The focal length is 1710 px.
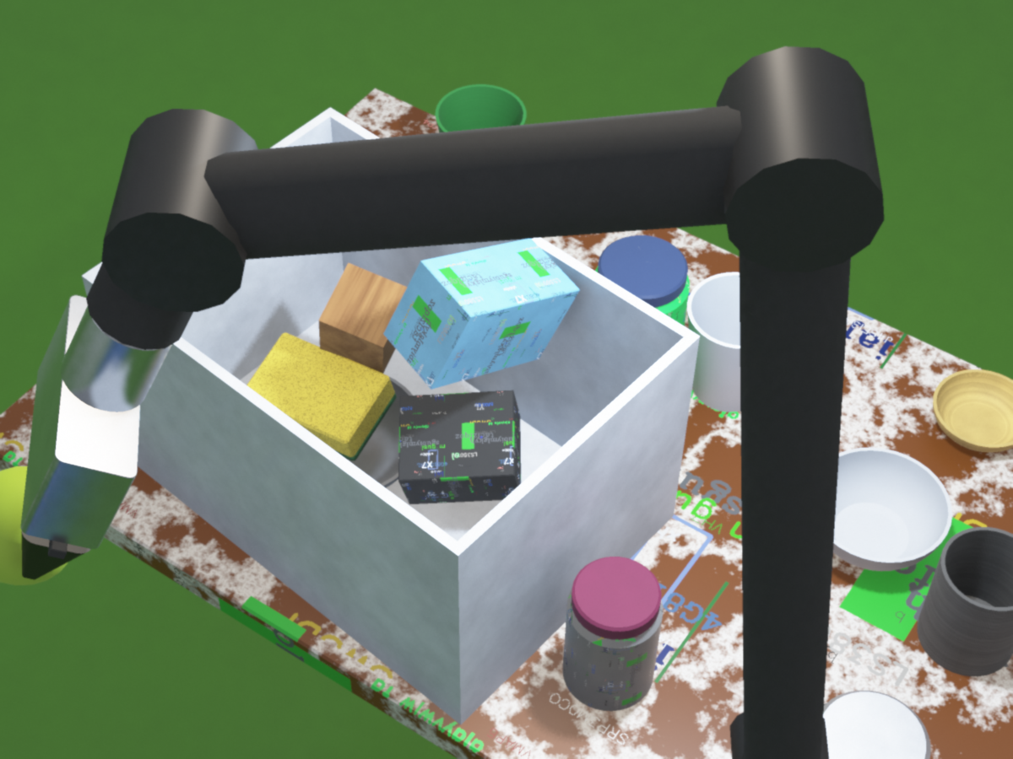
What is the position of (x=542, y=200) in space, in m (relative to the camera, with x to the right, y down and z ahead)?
(0.015, -0.077, 0.736)

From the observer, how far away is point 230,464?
4.230ft

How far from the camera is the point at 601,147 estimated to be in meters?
0.729

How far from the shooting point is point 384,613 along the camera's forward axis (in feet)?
4.110

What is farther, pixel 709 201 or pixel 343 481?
pixel 343 481

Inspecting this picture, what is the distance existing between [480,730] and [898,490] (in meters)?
0.405

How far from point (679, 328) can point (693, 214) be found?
0.520m

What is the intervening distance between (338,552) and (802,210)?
626 millimetres

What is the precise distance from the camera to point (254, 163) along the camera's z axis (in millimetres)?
778

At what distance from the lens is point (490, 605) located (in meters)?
1.199

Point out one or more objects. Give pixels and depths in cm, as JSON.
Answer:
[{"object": "bowl", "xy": [976, 410], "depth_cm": 148.0}]

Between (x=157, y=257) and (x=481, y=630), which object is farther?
(x=481, y=630)

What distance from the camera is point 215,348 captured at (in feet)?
4.726

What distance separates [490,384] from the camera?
1.469 metres

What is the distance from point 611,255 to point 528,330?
0.505 feet

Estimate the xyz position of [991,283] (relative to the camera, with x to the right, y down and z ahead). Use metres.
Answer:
(0.732, -0.145, 2.577)

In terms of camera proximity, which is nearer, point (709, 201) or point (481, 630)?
point (709, 201)

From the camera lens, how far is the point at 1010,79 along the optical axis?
2895 millimetres
